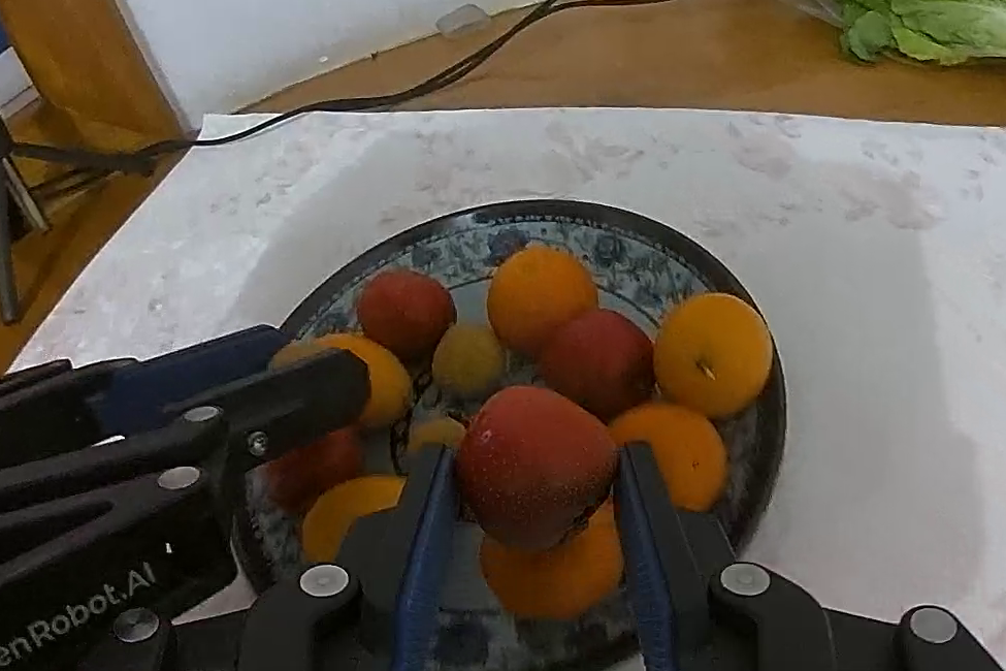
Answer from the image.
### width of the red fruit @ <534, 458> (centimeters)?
Around 2.8 cm across.

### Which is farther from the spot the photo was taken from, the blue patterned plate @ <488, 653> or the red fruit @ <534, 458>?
The blue patterned plate is deeper.

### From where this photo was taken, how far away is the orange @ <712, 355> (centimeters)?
Estimated at 15.3 cm.

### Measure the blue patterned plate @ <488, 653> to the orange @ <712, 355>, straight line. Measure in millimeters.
I get 94 mm.

